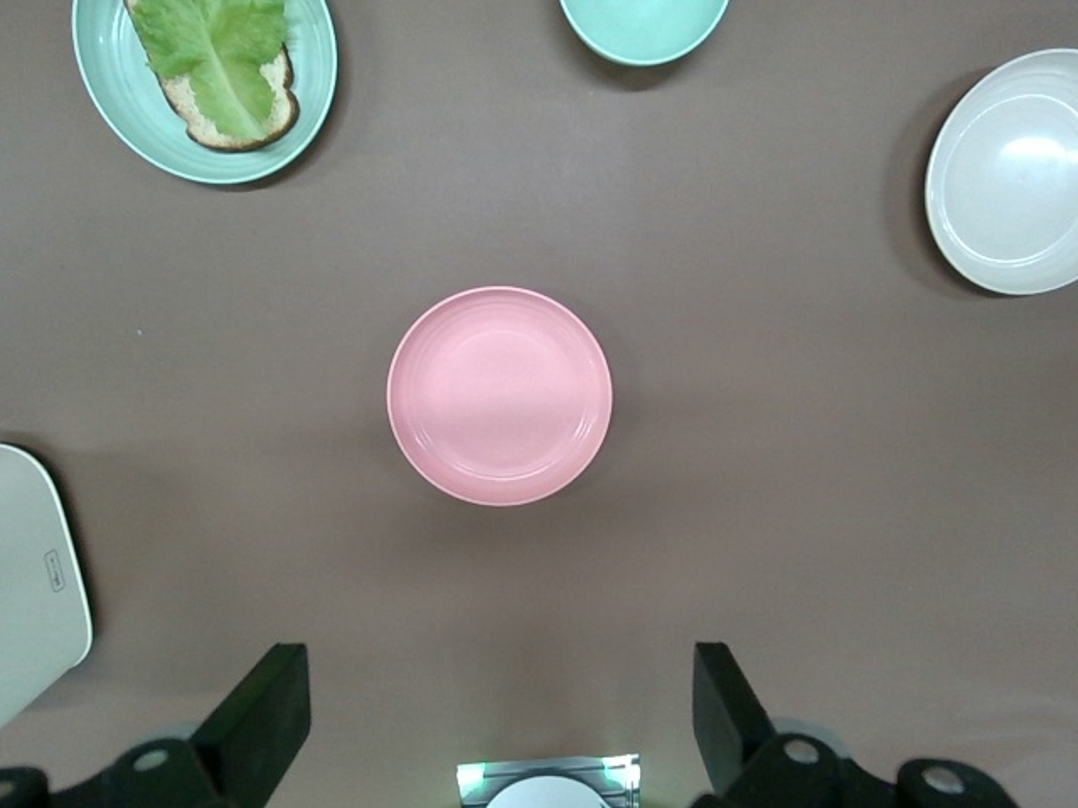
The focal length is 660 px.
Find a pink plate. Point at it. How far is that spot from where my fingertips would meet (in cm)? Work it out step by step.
Where the fingertips would meet: at (503, 657), depth ~ 16.4 cm
Pink plate: at (501, 396), depth ~ 59.6 cm
Forward = object depth - fingertip depth = 59.6 - 16.4 = 43.2 cm
Right of the fingertips ~ -2.9 cm
Down from the fingertips ~ -7.6 cm
Total distance = sqrt(forward**2 + right**2 + down**2) = sqrt(43.2**2 + (-2.9)**2 + (-7.6)**2) = 44.0 cm
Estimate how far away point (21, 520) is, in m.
0.549
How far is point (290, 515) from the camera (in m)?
0.617
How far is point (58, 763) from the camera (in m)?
0.671
